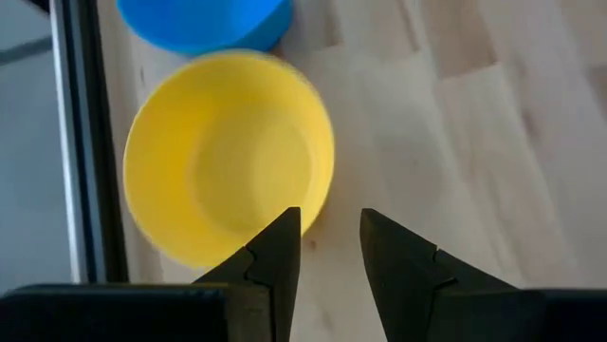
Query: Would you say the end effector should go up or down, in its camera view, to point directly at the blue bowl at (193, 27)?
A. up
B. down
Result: A
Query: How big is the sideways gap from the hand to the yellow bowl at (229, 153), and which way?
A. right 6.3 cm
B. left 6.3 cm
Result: B
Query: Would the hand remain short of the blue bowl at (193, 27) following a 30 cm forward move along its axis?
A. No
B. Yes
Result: A
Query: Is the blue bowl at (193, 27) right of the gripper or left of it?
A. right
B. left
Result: B
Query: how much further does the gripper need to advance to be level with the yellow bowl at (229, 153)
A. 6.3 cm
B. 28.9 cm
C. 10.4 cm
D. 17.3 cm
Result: C
